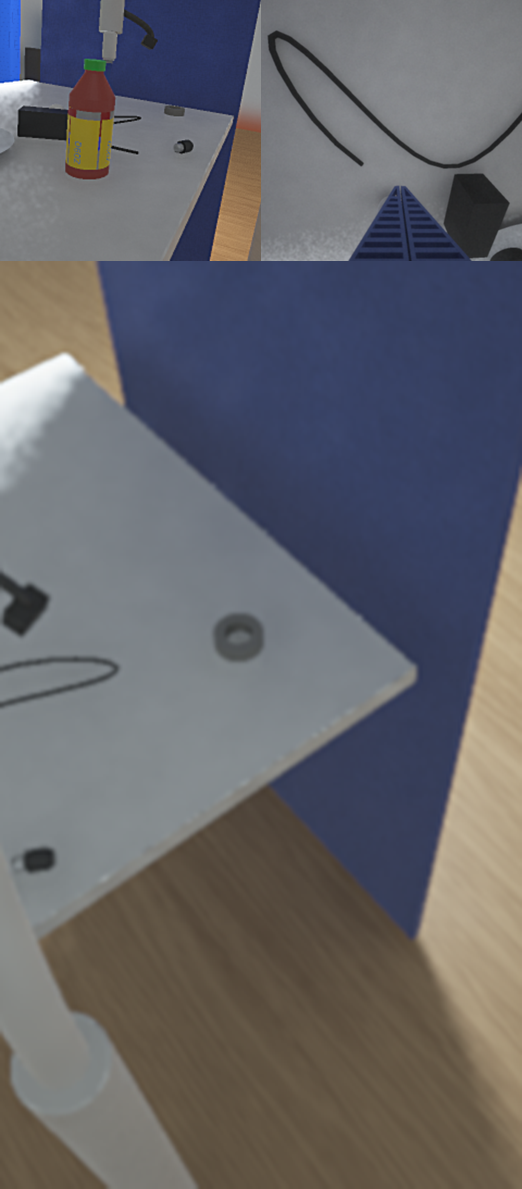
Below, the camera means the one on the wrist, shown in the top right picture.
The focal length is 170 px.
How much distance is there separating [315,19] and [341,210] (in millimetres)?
228

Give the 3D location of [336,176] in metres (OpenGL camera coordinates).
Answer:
(-0.070, -0.059, -0.217)

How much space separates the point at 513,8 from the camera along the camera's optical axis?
0.528 ft

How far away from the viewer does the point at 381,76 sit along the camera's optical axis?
0.571ft

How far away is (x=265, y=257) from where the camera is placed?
266 mm

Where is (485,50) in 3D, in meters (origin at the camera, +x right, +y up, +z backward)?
(0.092, 0.079, -0.173)

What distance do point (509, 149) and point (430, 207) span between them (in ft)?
0.43

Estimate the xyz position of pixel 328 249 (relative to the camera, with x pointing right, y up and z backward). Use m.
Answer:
(-0.101, -0.192, -0.271)

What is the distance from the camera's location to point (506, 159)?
0.23 m

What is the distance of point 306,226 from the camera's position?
0.25m

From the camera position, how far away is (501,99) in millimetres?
194

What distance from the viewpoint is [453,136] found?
20.8cm

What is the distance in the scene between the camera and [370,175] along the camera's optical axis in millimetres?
220

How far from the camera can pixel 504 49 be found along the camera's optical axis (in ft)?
0.57
